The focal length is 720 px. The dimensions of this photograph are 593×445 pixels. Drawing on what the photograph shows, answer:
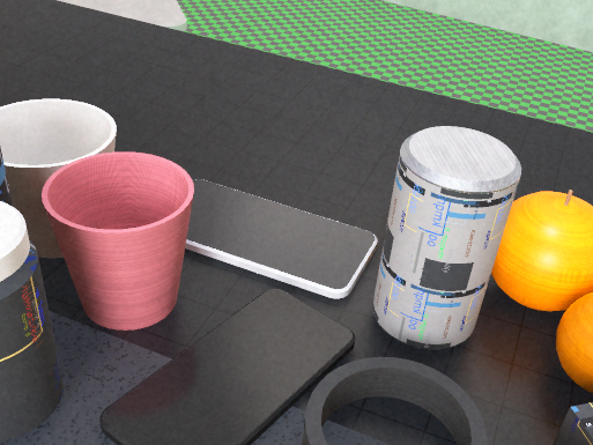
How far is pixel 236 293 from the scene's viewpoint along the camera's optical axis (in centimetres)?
46.3

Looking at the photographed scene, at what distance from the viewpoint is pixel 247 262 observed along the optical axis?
1.567ft

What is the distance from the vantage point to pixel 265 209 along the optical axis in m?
0.527

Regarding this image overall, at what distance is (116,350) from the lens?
1.363 feet

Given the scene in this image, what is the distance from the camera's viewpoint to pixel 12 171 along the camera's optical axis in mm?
426

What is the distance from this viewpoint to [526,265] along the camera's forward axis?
431mm

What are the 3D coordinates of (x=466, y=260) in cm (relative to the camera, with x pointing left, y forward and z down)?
(-9.3, 38.7, 2.1)

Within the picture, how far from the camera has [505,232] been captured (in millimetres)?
445

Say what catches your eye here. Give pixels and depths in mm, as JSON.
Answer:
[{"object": "cup", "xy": [121, 260], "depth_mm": 387}, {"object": "phone", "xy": [278, 239], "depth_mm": 498}]

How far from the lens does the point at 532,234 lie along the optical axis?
43.0 centimetres

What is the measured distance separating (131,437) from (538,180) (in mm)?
406

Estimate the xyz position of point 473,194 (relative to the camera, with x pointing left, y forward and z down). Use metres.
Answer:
(-0.090, 0.361, -0.014)
